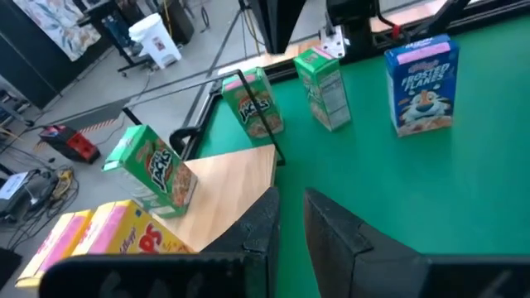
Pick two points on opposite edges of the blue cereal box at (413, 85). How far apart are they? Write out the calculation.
Real span ≈ 7.8 cm
Opposite edges: (389, 88), (455, 82)
Span in pixels = √((455 - 389)² + (88 - 82)²) = 66 px
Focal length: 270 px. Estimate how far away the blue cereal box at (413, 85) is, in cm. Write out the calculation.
Depth = focal length · real span / span in pixels = 270 · 7.8 / 66 = 31.9 cm
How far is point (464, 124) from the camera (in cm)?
37.1
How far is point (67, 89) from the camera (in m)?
4.893
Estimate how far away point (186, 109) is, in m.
2.643
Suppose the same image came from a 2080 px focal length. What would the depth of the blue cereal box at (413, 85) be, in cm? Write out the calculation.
Depth = focal length · real span / span in pixels = 2080 · 7.8 / 66 = 245.8 cm
